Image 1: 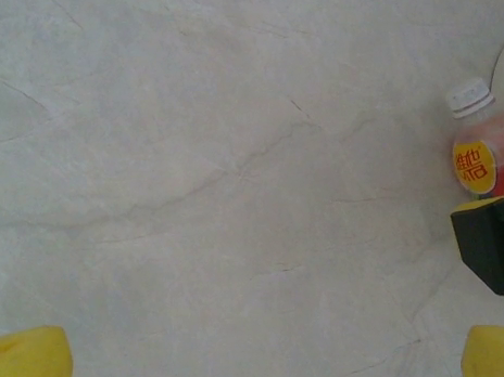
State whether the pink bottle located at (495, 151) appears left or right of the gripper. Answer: Right.
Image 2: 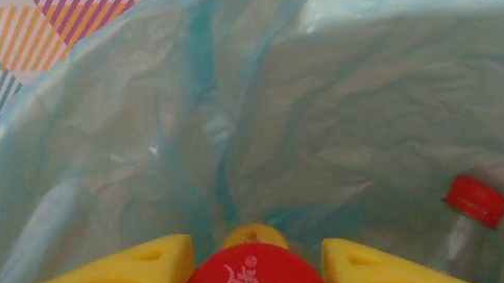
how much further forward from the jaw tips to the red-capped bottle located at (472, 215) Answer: 10.6 cm.
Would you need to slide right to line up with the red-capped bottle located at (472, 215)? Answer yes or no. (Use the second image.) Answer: Yes.
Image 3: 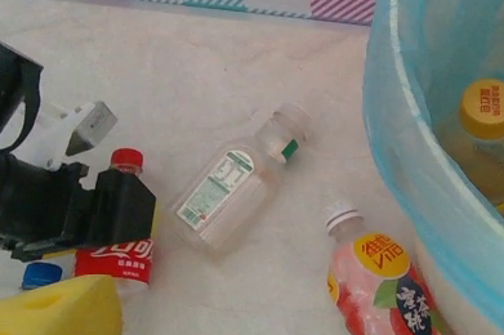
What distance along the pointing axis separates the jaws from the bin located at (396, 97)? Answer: 9.6 cm.
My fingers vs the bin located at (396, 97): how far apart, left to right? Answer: Right 3.0 cm.
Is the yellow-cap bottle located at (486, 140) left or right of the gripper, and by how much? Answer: Right 9.7 cm.
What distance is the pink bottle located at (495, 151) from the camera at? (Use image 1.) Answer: 31.3 cm.
